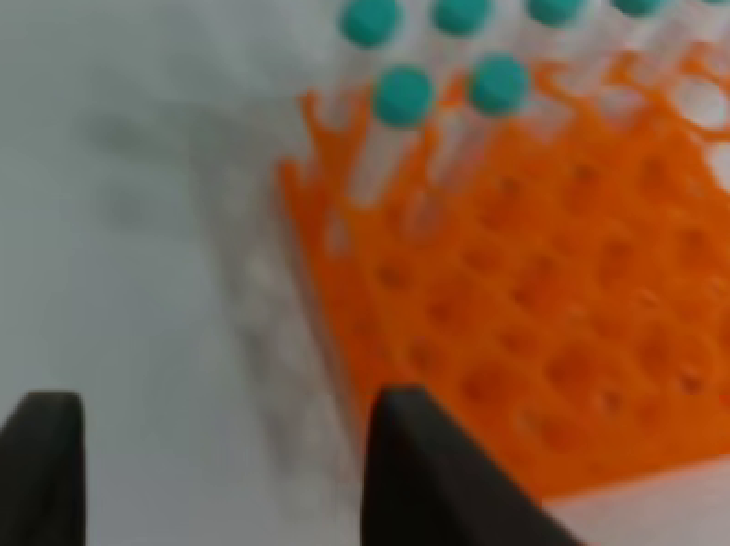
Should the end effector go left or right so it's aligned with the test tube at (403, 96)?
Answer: right
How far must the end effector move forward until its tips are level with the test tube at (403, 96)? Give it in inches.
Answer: 10.9 inches
